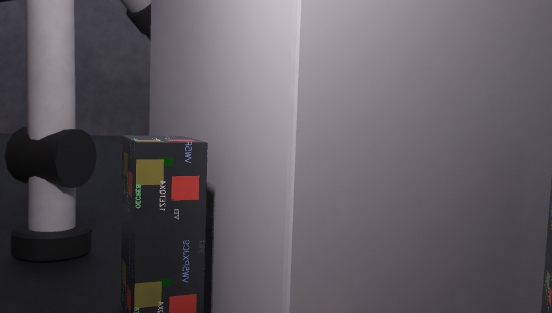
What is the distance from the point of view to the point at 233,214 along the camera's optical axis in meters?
0.468

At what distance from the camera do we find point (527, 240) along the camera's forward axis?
0.463 meters

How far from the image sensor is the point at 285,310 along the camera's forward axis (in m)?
0.379

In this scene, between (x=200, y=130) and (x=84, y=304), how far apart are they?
0.206 m

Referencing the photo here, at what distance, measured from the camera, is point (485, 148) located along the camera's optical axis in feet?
1.423

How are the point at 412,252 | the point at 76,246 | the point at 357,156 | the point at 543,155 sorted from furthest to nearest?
1. the point at 76,246
2. the point at 543,155
3. the point at 412,252
4. the point at 357,156

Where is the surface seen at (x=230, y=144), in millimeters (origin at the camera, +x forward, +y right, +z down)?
(474, -39, -10)

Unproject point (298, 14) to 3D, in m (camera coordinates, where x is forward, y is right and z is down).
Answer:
(0.361, 0.015, -0.094)

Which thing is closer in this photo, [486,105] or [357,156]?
[357,156]

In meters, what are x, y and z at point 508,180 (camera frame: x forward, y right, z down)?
(0.447, 0.191, 0.020)

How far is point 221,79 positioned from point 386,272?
22.3cm

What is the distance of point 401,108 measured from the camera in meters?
0.397

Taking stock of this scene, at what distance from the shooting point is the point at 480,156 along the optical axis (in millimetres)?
433

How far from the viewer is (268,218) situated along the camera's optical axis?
399 millimetres

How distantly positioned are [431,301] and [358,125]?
0.509 ft

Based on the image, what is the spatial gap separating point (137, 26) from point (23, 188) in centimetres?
54.6

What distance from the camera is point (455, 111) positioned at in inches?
16.46

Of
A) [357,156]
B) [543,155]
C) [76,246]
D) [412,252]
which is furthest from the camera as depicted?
[76,246]

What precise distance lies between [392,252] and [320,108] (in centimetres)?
12.4

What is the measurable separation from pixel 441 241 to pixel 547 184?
0.119 metres

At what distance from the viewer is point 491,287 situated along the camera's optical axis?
451 mm

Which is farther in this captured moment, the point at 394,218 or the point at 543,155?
the point at 543,155
